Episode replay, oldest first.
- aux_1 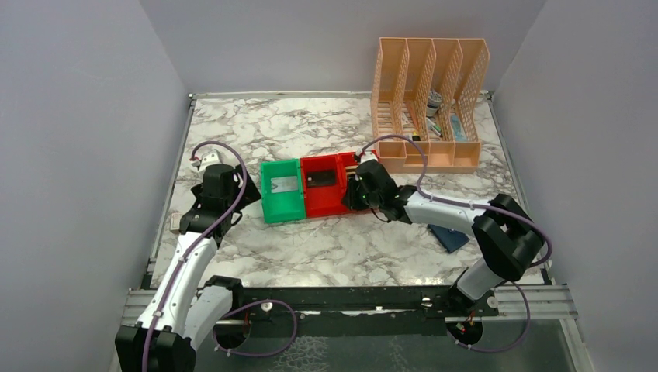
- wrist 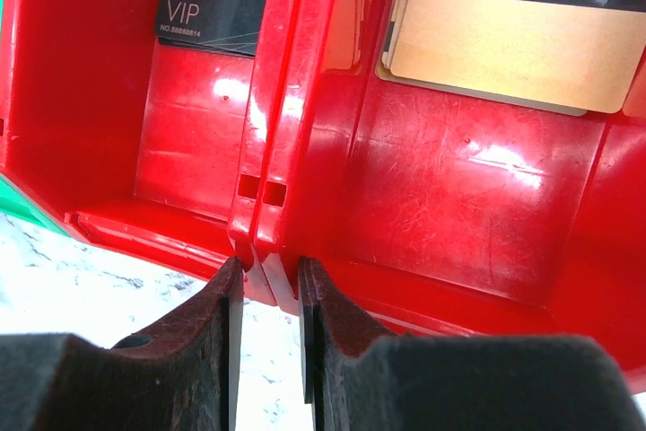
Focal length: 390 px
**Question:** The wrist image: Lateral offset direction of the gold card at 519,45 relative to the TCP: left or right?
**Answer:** right

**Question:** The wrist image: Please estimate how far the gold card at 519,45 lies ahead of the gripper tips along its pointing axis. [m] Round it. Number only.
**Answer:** 0.07

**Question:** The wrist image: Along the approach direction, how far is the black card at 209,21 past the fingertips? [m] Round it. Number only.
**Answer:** 0.12

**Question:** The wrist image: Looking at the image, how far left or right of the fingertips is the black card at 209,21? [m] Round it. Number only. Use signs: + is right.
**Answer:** -0.03

